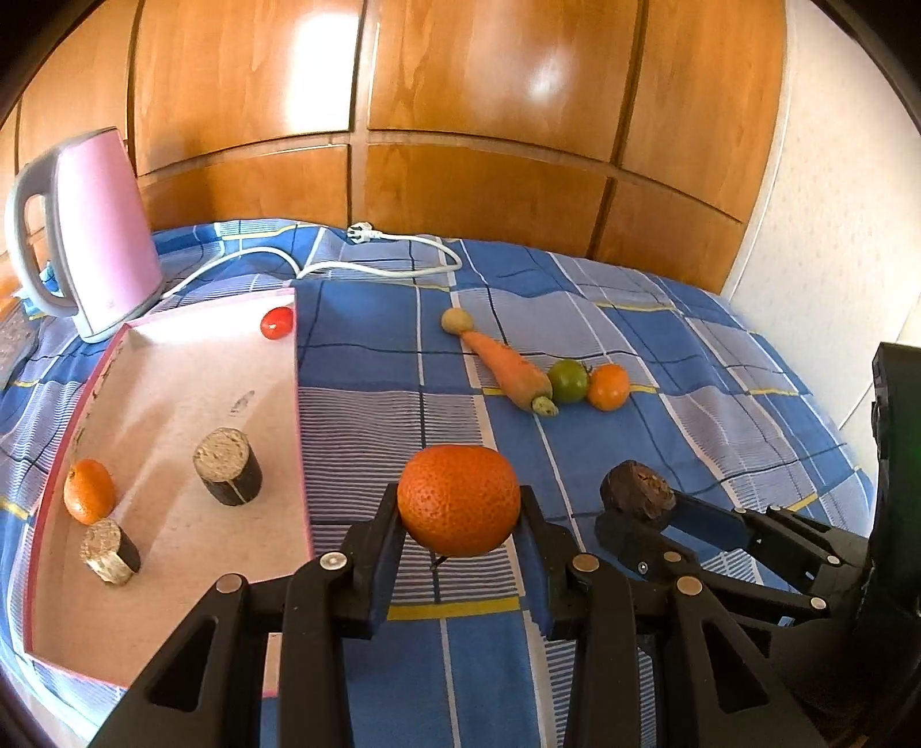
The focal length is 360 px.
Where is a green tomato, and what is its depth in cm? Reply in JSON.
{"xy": [567, 375], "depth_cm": 24.3}
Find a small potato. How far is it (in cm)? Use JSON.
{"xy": [455, 320], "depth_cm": 29.5}
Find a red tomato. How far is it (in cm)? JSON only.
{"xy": [276, 323], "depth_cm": 25.2}
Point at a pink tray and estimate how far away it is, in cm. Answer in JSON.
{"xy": [177, 375], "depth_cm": 21.8}
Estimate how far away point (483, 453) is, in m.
0.109
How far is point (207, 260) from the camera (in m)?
0.375
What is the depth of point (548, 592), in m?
0.070
